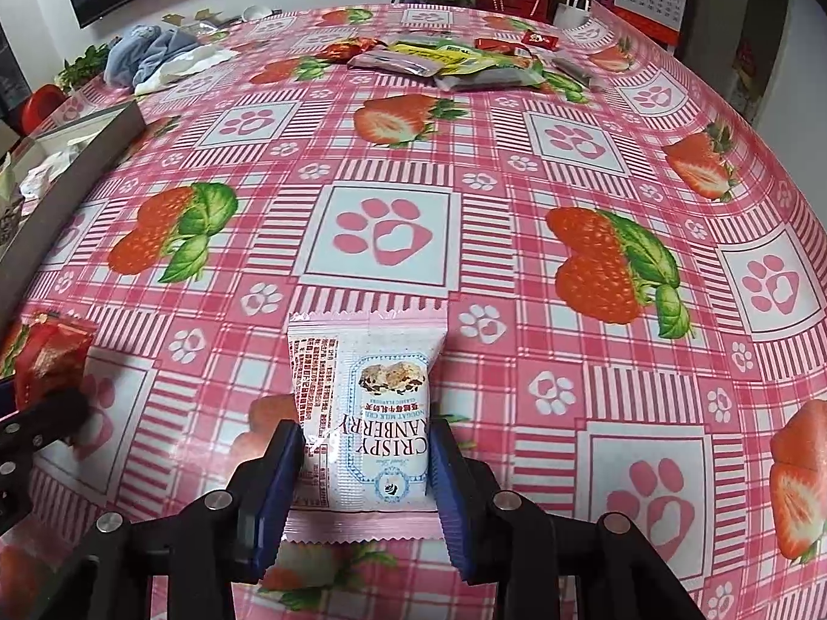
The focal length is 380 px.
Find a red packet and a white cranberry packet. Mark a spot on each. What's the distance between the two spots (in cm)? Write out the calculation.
Red packet: at (51, 360), depth ≈ 12.2 cm
White cranberry packet: at (361, 368), depth ≈ 12.2 cm
Gap in the image plane ≈ 13.7 cm
Depth gap = 12.2 − 12.2 = 0.0 cm
Straight-line distance = √(gap in the image plane² + depth gap²) = √(13.7² + 0.0²) = 13.7 cm
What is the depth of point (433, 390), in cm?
13.6
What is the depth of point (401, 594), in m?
0.101
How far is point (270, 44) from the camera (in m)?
0.387
